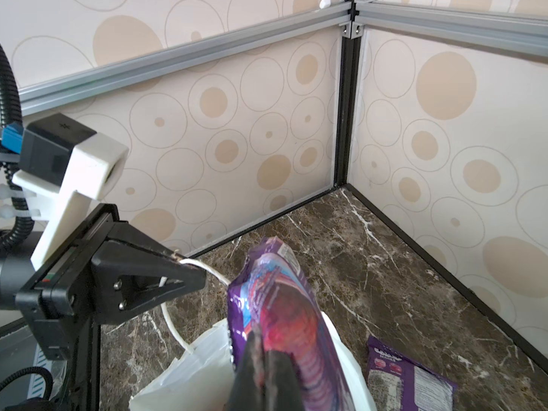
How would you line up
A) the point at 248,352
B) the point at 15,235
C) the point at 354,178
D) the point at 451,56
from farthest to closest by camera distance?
the point at 354,178 > the point at 451,56 > the point at 15,235 > the point at 248,352

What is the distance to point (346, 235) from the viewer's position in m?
0.650

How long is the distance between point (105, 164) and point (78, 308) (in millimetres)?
92

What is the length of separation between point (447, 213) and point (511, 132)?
0.194m

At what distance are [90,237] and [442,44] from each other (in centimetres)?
54.3

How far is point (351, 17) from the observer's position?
50.9 cm

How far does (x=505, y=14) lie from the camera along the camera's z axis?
1.079 ft

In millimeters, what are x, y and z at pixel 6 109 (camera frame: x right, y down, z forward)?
(-169, -57, 152)

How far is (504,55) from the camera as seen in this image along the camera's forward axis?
35.2 cm

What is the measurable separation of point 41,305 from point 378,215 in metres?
0.691

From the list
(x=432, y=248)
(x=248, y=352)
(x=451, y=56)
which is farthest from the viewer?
(x=432, y=248)

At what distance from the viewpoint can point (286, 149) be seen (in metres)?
0.669

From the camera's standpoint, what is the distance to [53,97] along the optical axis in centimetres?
36.7

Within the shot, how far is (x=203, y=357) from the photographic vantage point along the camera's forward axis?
0.281 meters

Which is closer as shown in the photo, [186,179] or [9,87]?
[9,87]

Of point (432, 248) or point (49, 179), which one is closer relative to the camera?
point (49, 179)

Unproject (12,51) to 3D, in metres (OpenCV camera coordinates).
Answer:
(-0.367, -0.203, 0.335)

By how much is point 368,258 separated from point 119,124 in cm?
58.4

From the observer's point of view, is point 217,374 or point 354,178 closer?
point 217,374

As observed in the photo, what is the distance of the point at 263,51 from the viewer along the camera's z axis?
49.8cm

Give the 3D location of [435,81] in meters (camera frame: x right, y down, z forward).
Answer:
(0.282, -0.204, 0.447)

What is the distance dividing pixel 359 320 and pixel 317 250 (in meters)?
0.170

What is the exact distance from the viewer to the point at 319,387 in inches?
3.47
